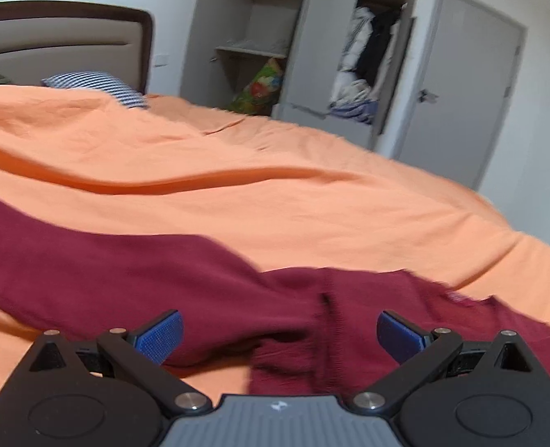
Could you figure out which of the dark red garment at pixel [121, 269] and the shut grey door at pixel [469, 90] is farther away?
The shut grey door.
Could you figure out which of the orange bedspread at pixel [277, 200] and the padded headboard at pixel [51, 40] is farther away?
The padded headboard.
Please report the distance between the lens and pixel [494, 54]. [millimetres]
1799 millimetres.
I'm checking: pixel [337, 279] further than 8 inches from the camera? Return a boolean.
True
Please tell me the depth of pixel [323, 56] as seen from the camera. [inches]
91.0 inches.
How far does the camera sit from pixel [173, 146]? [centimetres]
49.5 centimetres.
